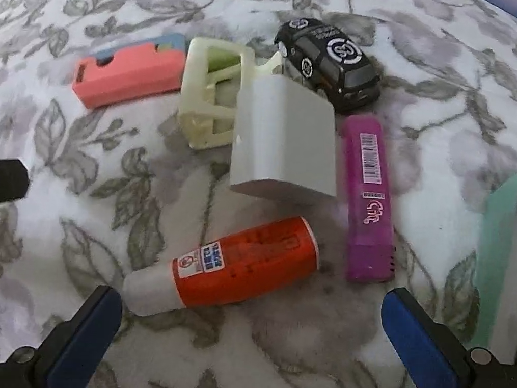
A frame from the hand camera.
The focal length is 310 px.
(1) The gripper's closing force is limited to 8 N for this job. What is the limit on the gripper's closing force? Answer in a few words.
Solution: 8 N
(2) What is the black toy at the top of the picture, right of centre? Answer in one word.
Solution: Car
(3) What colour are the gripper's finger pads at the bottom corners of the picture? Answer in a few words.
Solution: Blue
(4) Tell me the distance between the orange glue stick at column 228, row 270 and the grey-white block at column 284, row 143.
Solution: Around 0.048 metres.
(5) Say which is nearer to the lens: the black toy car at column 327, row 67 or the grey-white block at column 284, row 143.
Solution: the grey-white block
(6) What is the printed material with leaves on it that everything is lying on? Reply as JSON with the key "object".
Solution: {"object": "cloth"}
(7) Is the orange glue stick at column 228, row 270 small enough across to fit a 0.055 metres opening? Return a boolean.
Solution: true
